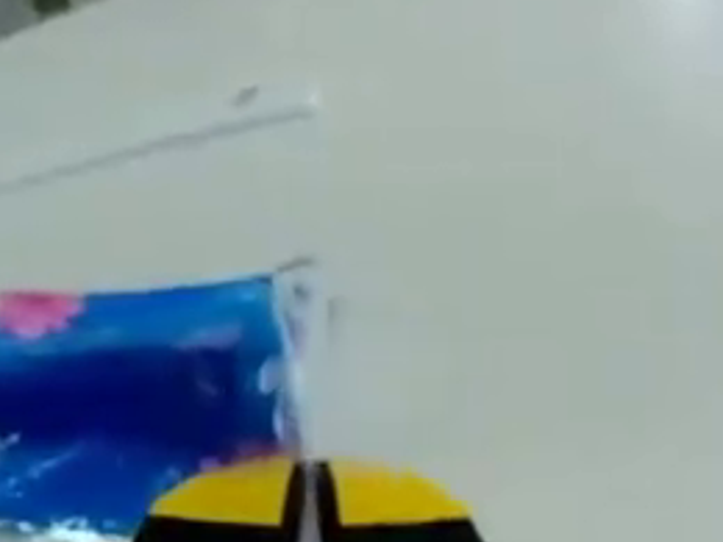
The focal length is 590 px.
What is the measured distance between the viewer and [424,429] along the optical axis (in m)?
0.145

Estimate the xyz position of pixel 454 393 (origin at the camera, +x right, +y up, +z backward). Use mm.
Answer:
(25, -32, -151)

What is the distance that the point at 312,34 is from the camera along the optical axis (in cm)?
38.9

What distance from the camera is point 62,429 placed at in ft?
0.480

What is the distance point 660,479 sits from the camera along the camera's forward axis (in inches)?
4.61

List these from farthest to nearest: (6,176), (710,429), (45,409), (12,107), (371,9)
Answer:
(12,107) → (371,9) → (6,176) → (45,409) → (710,429)

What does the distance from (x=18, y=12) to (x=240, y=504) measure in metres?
3.586

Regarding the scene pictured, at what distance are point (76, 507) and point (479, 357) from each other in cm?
11.6

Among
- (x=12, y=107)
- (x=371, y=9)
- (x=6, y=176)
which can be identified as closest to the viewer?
(x=6, y=176)

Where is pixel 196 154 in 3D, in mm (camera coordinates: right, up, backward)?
(-85, 60, -291)

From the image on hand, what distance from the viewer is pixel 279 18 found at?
1.449 ft

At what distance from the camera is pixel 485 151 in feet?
0.754

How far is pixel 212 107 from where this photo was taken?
0.330 metres

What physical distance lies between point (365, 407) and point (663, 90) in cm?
19.3

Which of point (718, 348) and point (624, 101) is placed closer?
point (718, 348)

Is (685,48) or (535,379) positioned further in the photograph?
(685,48)

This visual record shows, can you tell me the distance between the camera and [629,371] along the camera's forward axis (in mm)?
141

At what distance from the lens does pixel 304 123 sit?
28.7cm

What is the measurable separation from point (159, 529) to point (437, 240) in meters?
0.137

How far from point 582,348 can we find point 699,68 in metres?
0.181

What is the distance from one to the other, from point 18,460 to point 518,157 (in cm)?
20.3

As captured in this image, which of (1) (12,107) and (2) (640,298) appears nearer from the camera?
(2) (640,298)

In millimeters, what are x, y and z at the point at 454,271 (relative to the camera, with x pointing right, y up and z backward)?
(29, 0, -185)
